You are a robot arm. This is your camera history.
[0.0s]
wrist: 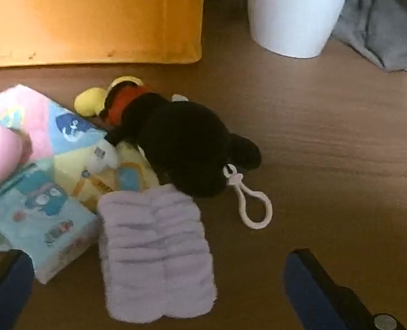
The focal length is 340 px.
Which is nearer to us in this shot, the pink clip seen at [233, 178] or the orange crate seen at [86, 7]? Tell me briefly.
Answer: the pink clip
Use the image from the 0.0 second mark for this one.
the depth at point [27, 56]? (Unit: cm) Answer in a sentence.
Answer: It's 33.9 cm away.
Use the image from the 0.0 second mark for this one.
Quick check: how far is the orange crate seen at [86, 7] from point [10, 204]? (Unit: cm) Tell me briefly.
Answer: About 22.0 cm apart.
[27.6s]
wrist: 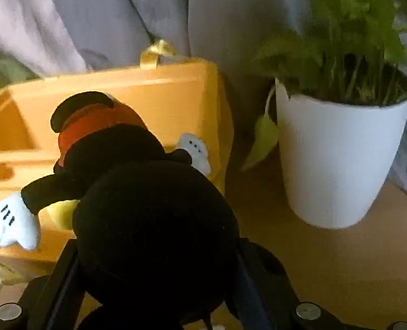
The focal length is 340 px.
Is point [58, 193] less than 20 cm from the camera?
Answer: yes
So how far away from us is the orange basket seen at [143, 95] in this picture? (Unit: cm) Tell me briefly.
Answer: Roughly 40.1 cm.
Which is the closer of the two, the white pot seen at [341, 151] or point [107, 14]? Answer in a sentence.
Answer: The white pot seen at [341, 151] sits closer.
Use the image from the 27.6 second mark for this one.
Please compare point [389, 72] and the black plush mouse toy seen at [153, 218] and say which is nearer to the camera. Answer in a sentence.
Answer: It looks like the black plush mouse toy seen at [153, 218] is nearer.
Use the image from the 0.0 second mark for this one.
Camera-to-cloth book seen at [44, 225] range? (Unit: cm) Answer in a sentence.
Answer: The cloth book seen at [44, 225] sits about 19.4 cm away.
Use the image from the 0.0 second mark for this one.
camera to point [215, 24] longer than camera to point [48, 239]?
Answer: yes
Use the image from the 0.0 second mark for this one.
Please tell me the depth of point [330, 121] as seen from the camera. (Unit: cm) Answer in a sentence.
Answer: It's roughly 34.1 cm from the lens.
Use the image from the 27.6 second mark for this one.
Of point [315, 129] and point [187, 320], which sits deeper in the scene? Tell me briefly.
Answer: Point [315, 129], by depth.
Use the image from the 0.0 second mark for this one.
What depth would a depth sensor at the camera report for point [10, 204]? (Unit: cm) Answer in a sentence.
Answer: Its depth is about 20.0 cm.
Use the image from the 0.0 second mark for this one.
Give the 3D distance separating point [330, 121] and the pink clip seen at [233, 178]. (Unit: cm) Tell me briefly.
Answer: Close to 15.4 cm.
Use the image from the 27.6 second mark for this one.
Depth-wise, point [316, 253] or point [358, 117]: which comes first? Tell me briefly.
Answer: Should be point [358, 117].
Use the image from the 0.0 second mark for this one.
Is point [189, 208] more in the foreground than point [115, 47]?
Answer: yes
